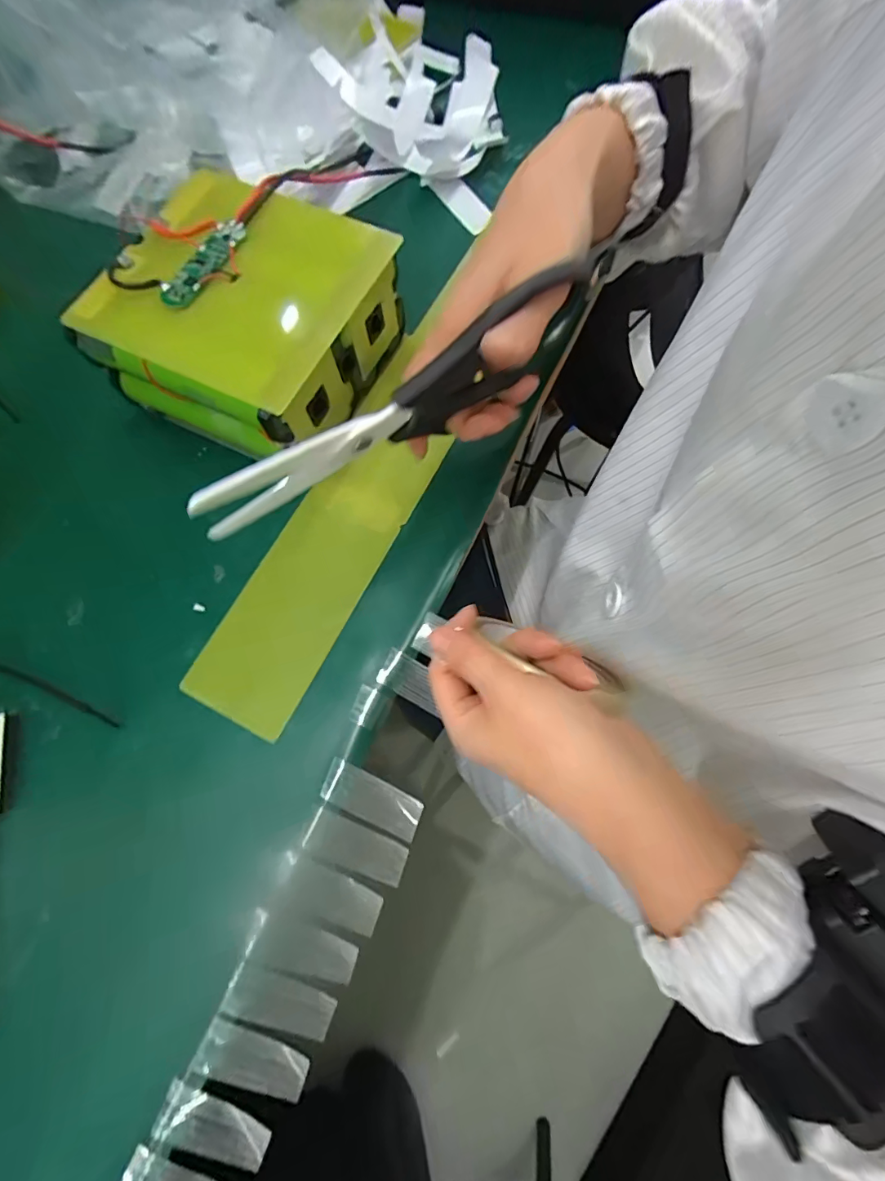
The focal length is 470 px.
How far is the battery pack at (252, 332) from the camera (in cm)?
28.6
